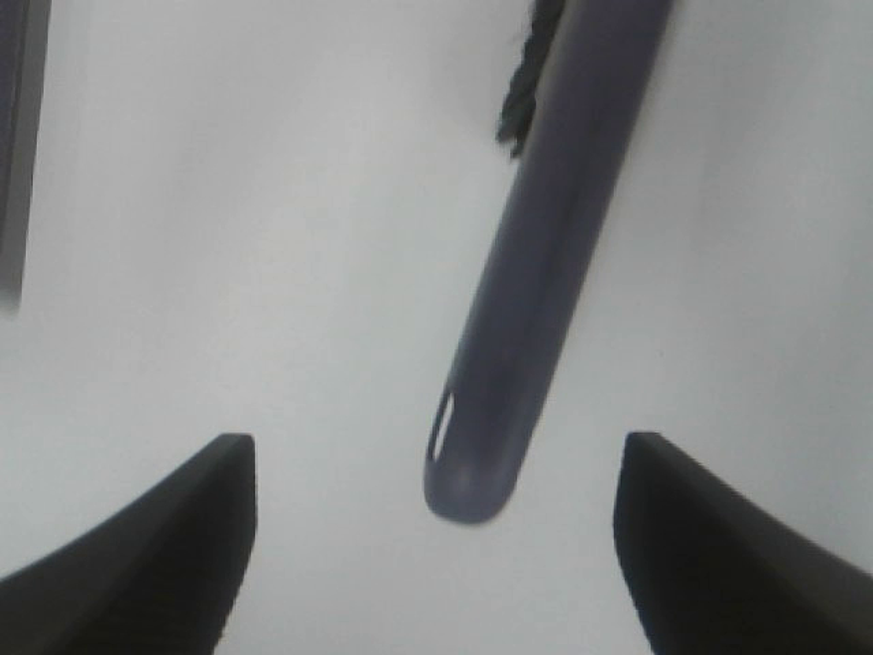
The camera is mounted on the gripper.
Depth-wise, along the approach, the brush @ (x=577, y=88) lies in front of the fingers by 13.5 cm.
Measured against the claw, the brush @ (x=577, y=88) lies right.
